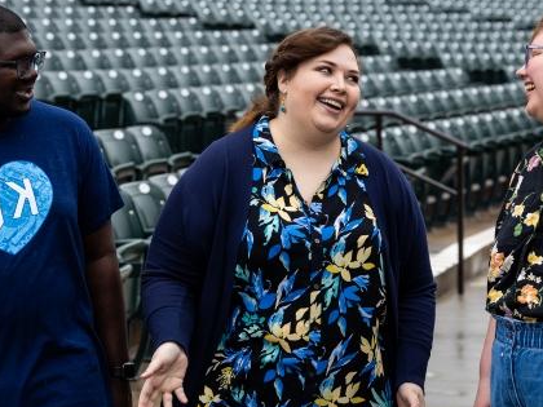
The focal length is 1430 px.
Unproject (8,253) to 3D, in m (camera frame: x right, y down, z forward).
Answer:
(-0.60, 0.12, 3.29)

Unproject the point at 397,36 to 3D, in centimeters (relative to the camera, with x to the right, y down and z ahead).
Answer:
(208, -275, 2355)

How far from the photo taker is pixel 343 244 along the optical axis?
3.49m

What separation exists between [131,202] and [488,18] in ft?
75.0

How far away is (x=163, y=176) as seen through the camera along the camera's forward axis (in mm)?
8854

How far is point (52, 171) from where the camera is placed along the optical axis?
337 centimetres

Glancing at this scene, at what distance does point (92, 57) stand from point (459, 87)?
6.25 m

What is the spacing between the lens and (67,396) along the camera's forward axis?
3.35m

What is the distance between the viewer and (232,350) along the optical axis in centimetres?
349

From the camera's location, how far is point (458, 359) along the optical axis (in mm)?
8387

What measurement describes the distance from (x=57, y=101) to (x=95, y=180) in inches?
392

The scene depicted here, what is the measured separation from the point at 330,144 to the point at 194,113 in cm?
1002

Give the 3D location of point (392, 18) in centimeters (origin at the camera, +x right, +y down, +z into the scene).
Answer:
(222, -340, 2620)

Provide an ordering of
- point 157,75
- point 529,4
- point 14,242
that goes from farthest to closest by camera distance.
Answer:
point 529,4 → point 157,75 → point 14,242

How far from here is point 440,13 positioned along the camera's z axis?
29.0 m

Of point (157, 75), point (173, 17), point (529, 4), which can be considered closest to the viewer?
point (157, 75)

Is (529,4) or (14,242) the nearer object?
(14,242)

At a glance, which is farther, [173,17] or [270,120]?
[173,17]

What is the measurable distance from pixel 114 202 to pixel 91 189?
0.09 meters

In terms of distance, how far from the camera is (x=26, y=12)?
18.6 m

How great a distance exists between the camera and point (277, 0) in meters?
25.9

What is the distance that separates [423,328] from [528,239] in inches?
15.0

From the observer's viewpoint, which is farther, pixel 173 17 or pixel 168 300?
pixel 173 17
